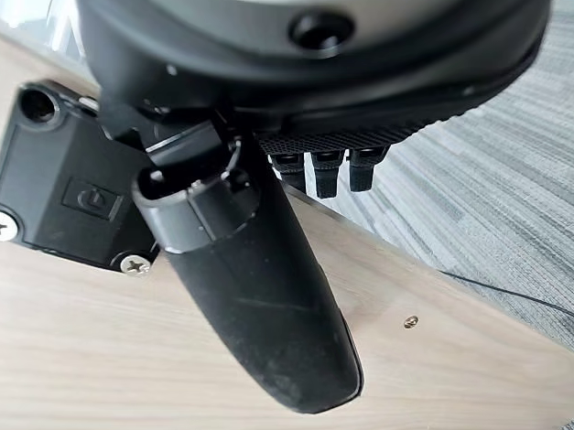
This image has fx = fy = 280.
How far is the surface at (84, 252) from where the picture was taken? (in millimeters) Reply in plain English. Estimated at 78 millimeters.
Has the surface at (34, 387) got more than 270 millimeters of space between it and the camera? No
Where along the depth axis is the surface at (78, 207), counting from the camera? (in millimeters) Reply in plain English. Looks like 74 millimeters.
How far away does the surface at (39, 297) sit from the point where this was shot? (in millimeters) Reply in plain English. Roughly 94 millimeters from the viewpoint.
closer to camera: the surface at (369, 87) or the surface at (164, 277)? Reply in plain English. The surface at (369, 87), it seems.
Camera distance of the surface at (119, 349)? (in millimeters) Reply in plain English. 108 millimeters or so.
What is the distance between the surface at (39, 297) and the surface at (119, 349), measured point to point? (in millimeters) Reply in plain English. Best guess: 34 millimeters.
